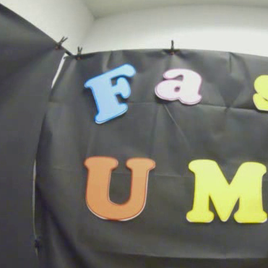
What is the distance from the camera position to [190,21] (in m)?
1.454

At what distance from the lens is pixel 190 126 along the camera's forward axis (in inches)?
41.41

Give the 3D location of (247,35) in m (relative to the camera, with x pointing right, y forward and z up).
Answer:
(0.664, 1.309, 0.820)

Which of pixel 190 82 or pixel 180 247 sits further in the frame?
pixel 190 82

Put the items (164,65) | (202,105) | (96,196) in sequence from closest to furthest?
(96,196) < (202,105) < (164,65)

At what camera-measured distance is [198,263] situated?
75.7cm

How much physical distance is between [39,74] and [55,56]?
17.6cm

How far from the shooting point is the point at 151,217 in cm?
89.3

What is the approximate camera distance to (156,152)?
3.360 ft

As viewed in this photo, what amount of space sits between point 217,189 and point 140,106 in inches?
22.80

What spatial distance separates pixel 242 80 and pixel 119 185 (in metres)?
0.868

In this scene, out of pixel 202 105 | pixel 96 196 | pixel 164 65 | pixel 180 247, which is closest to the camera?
pixel 180 247

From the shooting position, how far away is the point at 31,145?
101.0cm

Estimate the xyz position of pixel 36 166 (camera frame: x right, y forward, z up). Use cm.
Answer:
(-47.7, 103.5, -13.7)

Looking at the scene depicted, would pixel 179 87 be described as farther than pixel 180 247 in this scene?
Yes

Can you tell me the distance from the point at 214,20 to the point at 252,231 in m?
1.577

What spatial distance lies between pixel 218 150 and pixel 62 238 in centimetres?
84.7

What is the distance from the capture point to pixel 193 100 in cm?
110.7

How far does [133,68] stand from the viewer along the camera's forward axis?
1239 mm

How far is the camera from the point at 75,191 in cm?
99.2

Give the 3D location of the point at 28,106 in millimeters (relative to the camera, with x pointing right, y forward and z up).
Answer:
(-512, 1015, 176)

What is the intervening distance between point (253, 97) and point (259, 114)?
11.3 cm

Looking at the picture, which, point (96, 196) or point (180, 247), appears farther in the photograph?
point (96, 196)
